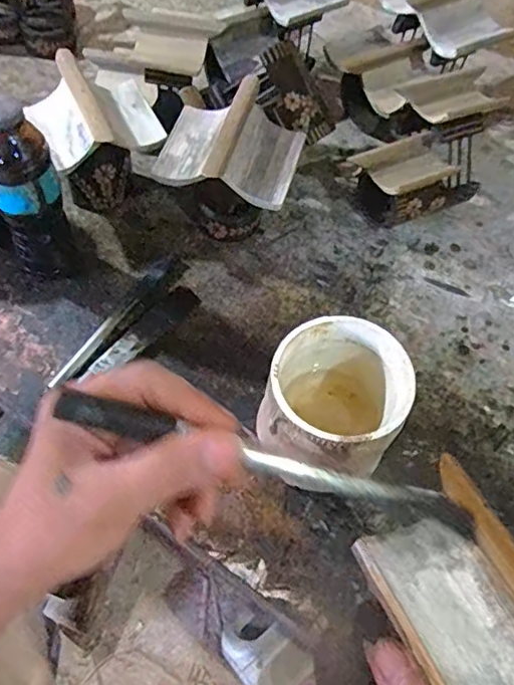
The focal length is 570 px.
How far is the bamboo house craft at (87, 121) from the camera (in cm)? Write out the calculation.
Edge pixels: (55, 63), (165, 136)
Actual size ≈ 13.5 cm
Size in pixels = sqrt((165 - 55)^2 + (136 - 63)^2) = 132 px
Distance = focal length * actual size / size in pixels = 570 * 13.5 / 132 = 58.3 cm
